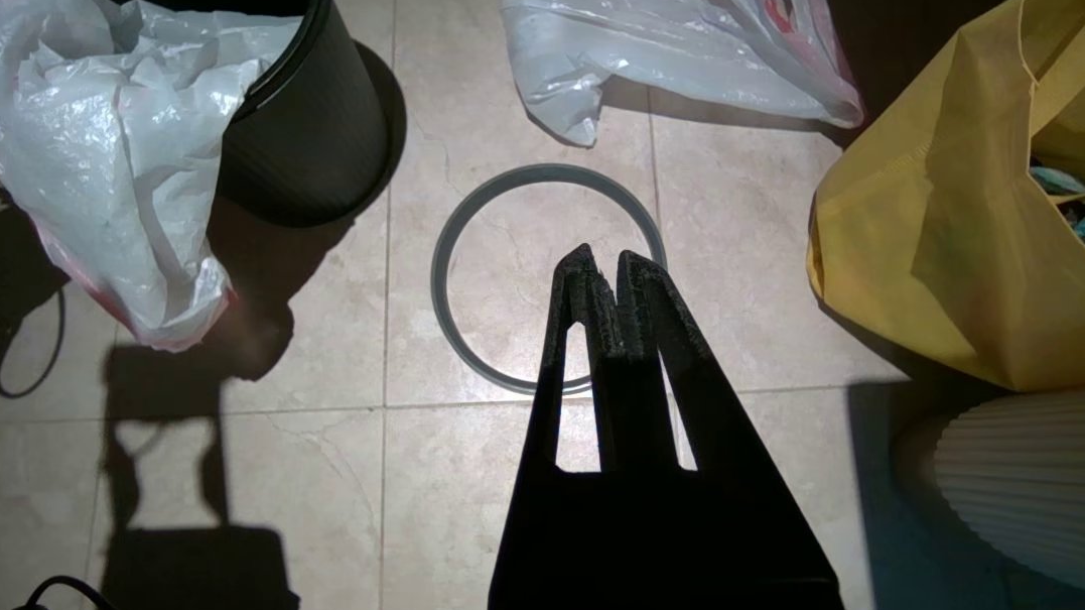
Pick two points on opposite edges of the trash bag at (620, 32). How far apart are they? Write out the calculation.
Actual span ~ 34.0 cm
Edge pixels: (507, 41), (829, 17)
Span in the image = sqrt((829 - 507)**2 + (41 - 17)**2) = 323 px
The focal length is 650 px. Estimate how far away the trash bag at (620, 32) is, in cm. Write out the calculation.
Distance = focal length * actual span / span in the image = 650 * 34.0 / 323 = 68.4 cm
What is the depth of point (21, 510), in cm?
65.4
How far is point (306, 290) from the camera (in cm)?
69.7
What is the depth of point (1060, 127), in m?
0.47
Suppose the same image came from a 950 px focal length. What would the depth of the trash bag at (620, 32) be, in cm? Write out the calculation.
Distance = focal length * actual span / span in the image = 950 * 34.0 / 323 = 100.0 cm
